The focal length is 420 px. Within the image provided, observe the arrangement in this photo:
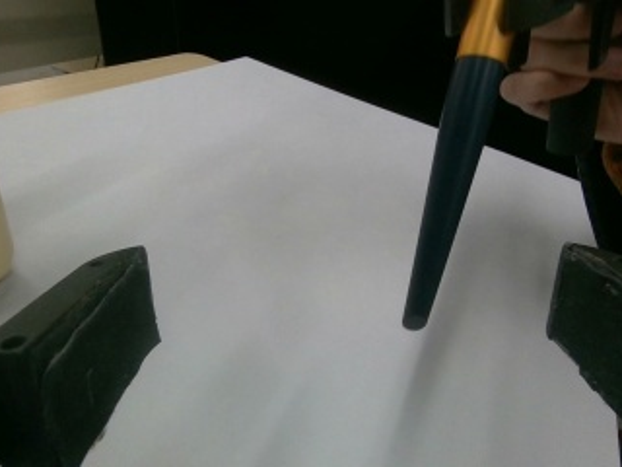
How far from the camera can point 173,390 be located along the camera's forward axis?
7.61 inches

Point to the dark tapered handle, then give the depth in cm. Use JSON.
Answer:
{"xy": [442, 209], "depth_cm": 14.6}

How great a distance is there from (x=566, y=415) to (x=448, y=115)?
18.5 centimetres

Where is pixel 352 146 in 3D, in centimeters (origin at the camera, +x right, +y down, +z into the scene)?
(4.4, -9.1, 44.5)

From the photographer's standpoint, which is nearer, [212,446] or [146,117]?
[212,446]

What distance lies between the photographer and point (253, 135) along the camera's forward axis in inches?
16.53

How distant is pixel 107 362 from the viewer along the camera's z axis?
0.242ft

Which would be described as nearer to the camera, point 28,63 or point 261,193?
point 261,193

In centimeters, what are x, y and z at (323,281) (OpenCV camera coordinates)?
(0.8, 3.1, 27.3)

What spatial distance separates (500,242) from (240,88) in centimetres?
34.6

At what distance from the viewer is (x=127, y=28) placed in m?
1.229

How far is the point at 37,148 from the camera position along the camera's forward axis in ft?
1.067

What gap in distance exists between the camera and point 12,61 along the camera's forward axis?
4.578ft

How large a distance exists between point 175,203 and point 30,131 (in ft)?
0.495

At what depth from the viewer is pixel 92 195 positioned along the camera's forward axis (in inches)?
11.55

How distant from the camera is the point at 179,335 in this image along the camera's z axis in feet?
0.715

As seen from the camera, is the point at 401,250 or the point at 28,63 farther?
the point at 28,63

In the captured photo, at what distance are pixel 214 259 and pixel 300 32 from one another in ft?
3.069
